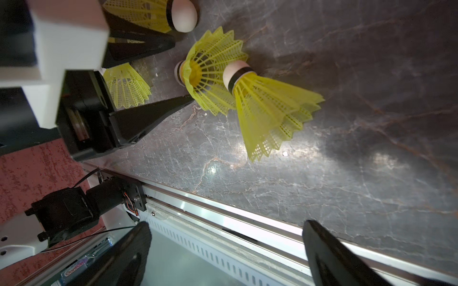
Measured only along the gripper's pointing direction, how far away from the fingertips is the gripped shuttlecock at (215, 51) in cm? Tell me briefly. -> 10.0 centimeters or so.
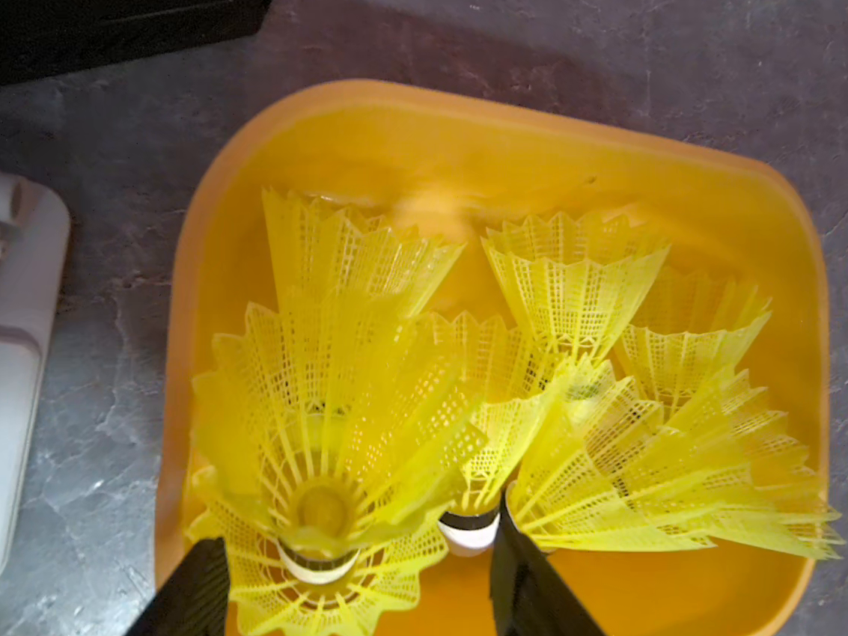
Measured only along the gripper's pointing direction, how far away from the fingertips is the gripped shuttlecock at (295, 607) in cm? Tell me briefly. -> 0.6 centimeters or so.
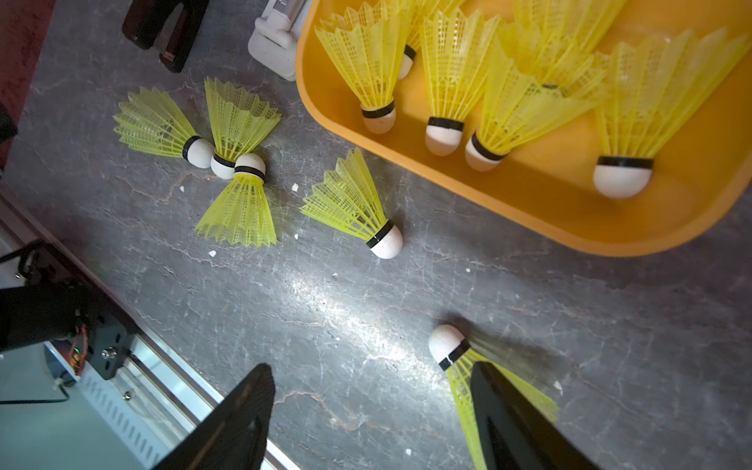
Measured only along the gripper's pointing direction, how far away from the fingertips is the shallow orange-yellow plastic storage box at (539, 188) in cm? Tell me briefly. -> 12.3 centimeters or so.
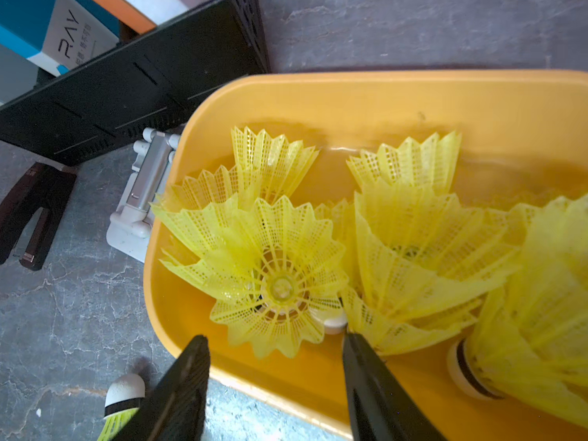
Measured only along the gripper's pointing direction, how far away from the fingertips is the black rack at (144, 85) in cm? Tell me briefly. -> 17.1 centimeters or so.
